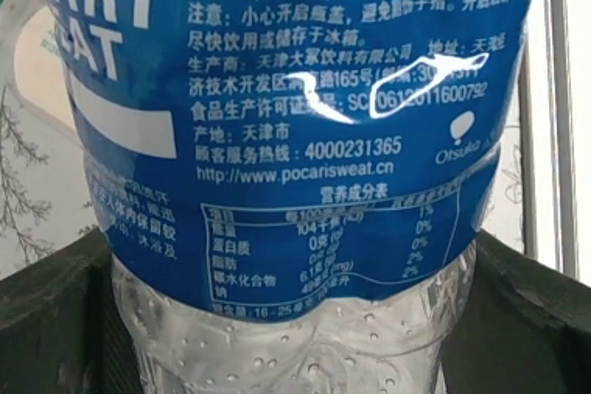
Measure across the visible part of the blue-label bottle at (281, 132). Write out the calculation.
Physical size ≈ 5.5 cm
Opposite edges: (78, 132), (501, 132)
Size in pixels = 501 - 78 = 423 px
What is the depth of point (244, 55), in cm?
6.3
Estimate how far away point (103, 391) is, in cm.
10.0
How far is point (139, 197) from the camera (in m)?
0.075
